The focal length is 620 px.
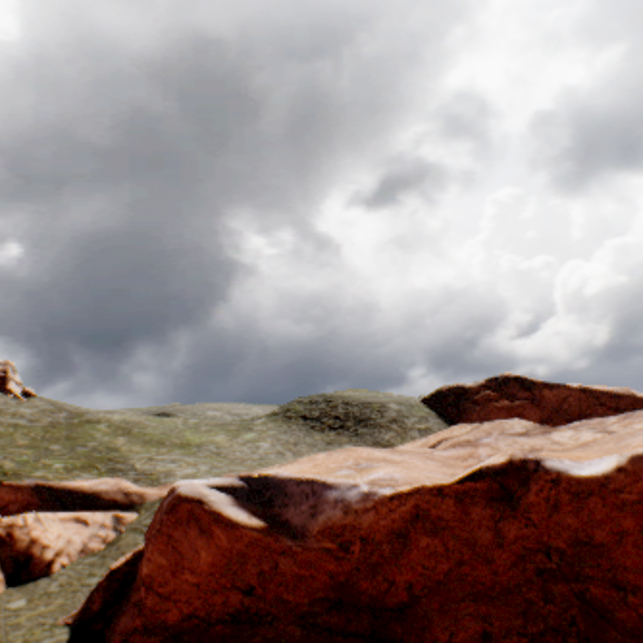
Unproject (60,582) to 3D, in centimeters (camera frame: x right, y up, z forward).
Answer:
(-1074, -1070, 2891)

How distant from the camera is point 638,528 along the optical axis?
15.4m

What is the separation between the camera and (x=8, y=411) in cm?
6540

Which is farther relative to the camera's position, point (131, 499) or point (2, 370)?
point (2, 370)

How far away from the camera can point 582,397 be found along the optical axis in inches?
2374

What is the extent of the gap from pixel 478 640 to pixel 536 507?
176 inches

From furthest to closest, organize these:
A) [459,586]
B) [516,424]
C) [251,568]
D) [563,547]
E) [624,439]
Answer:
[516,424] → [624,439] → [251,568] → [459,586] → [563,547]

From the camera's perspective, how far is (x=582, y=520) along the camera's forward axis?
16079 mm

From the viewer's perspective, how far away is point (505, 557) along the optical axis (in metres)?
17.4

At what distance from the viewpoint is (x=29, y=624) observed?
25.2 metres

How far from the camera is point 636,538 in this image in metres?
15.5

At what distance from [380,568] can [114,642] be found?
9517mm

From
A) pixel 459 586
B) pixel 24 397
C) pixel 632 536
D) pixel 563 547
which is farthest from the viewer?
pixel 24 397

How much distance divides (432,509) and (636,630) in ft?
19.5

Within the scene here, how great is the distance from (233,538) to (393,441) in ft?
126

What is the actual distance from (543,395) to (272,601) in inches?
1883

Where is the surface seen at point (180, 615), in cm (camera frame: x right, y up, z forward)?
(-419, -886, 2094)

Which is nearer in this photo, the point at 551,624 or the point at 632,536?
the point at 632,536

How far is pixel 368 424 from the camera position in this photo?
59958mm

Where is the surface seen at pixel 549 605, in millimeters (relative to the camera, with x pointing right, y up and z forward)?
(6340, -7648, 17508)

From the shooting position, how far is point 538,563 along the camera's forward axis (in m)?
17.2

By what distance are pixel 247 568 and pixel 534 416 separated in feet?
156

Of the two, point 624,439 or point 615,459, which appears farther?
point 624,439
